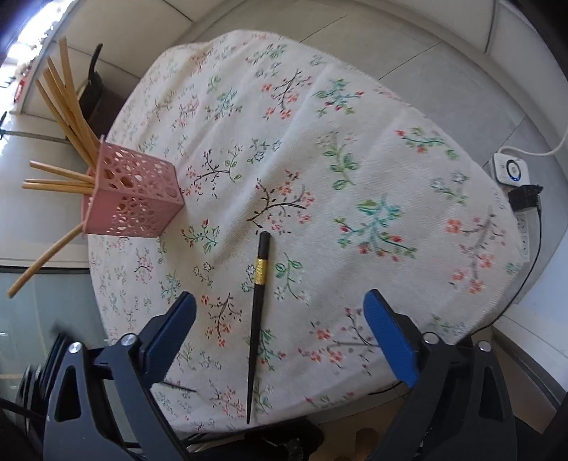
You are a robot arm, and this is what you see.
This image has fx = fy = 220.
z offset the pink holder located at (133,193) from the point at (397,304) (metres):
0.036
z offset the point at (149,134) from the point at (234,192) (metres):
0.084
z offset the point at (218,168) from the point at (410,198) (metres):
0.076
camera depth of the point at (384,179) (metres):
0.135
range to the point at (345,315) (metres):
0.141
